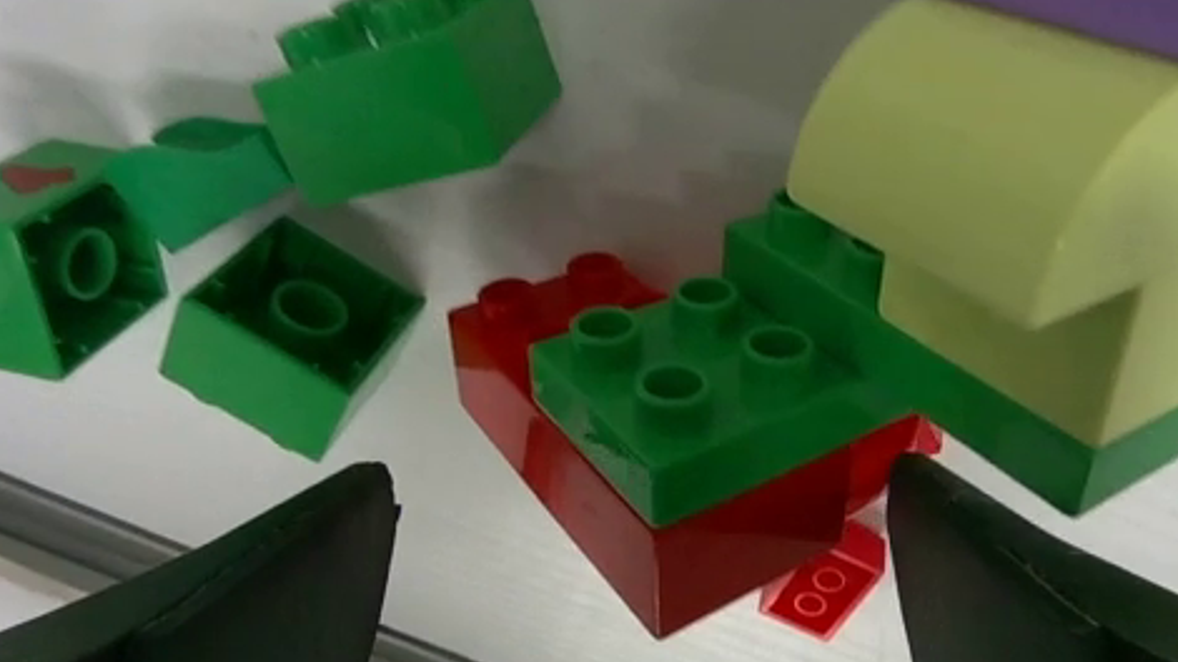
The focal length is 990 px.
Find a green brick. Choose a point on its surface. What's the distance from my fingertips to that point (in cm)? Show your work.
Where the fingertips would meet: pixel (639, 478), depth ≈ 14.9 cm
Green brick: pixel (48, 267), depth ≈ 17.1 cm
Forward = object depth − fingertip depth = 17.1 − 14.9 = 2.2 cm
Right of the fingertips ≈ -10.4 cm
Down from the fingertips ≈ -3.4 cm
Straight-line distance = √(forward² + right² + down²) = √(2.2² + (-10.4)² + (-3.4)²) = 11.2 cm
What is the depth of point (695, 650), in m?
0.23
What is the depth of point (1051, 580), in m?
0.09
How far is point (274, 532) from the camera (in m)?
0.11
